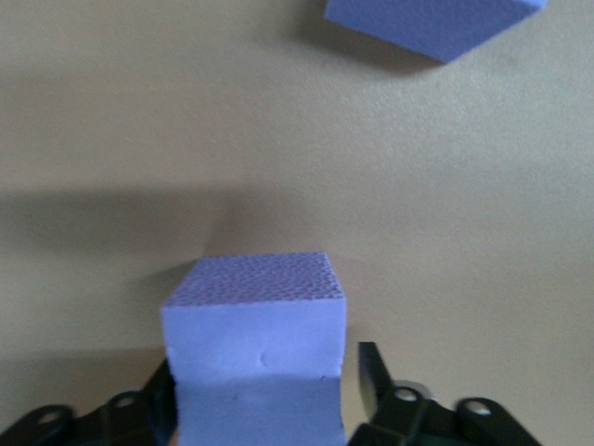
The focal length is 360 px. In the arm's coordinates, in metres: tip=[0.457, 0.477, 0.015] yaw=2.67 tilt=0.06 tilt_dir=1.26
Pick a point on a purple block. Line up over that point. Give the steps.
Purple block: pixel (255, 348)
Spot straight below the gripper: (275, 355)
Offset right in the picture ≈ -0.004 m
Offset up in the picture ≈ 0.028 m
Picture right, in the arm's axes = (cos(yaw), sin(yaw)) = (cos(2.67), sin(2.67)) = (-0.891, 0.454)
Picture up, in the arm's axes = (-sin(yaw), cos(yaw)) = (-0.454, -0.891)
Move = offset right * picture right + offset up * picture up = -0.004 * (-0.891, 0.454) + 0.028 * (-0.454, -0.891) = (-0.009, -0.027) m
Target = tip + move = (0.457, 0.477) + (-0.009, -0.027) = (0.448, 0.450) m
Length of the move = sqrt((-0.009)^2 + (-0.027)^2) = 0.028 m
Lined up before the move (within 0.02 m)? 0.028 >= 0.02, so no
